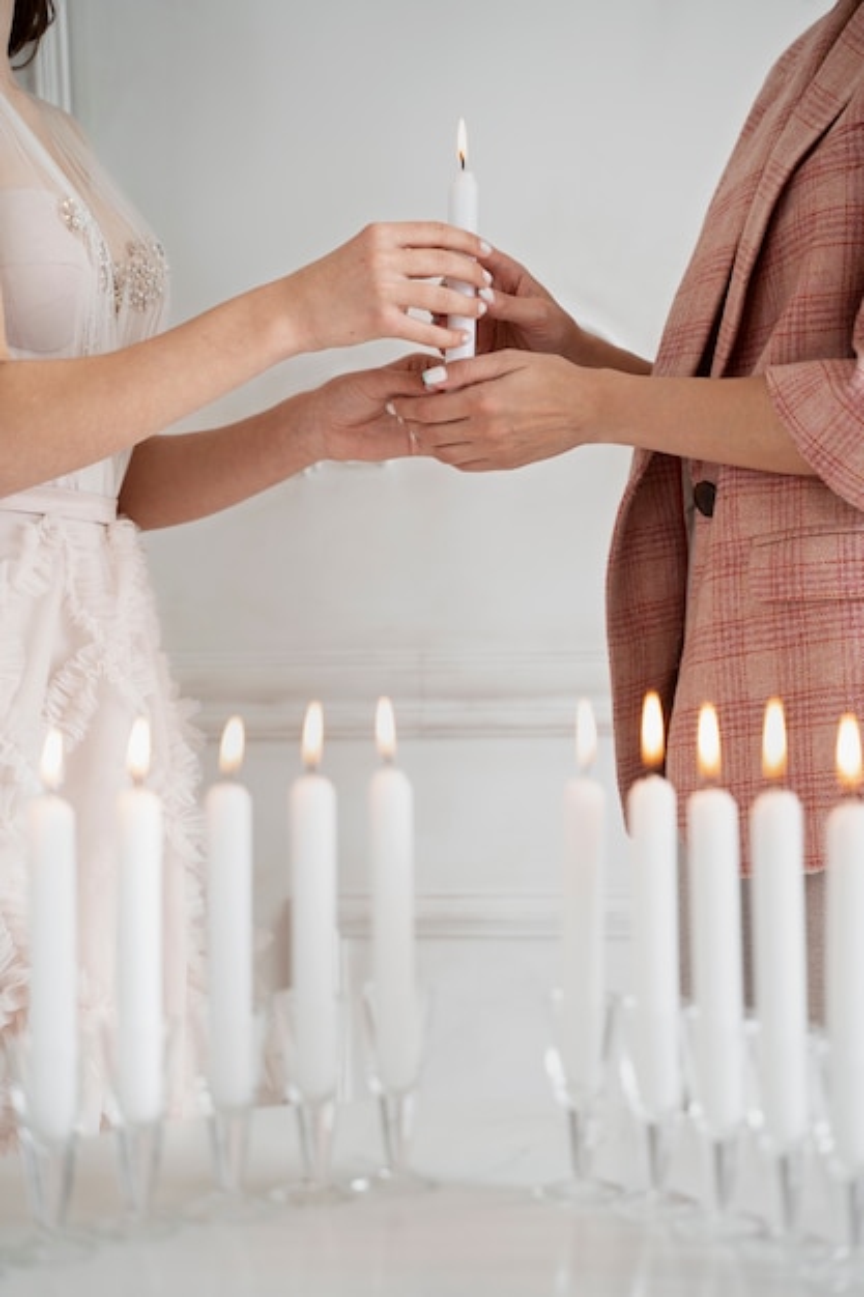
<question>What's the distance from my viewpoint to the glass candlestick holder at 782,1138, in m? Reply in plain English.</question>
<answer>Estimated at 1.26 m.</answer>
<question>Okay, the spot at 811,253 versus the spot at 255,1014: which one's closer to the camera? Reply in plain English.</question>
<answer>It's the spot at 255,1014.</answer>
<question>Give me the range from the camera to the spot at 260,1039. Give it in m. Reply in plain English.</question>
<answer>Looks like 1.31 m.</answer>
<question>From the camera, how far is the spot at 709,1086, in m? Reply in plain English.</question>
<answer>The spot at 709,1086 sits about 1.27 m away.</answer>
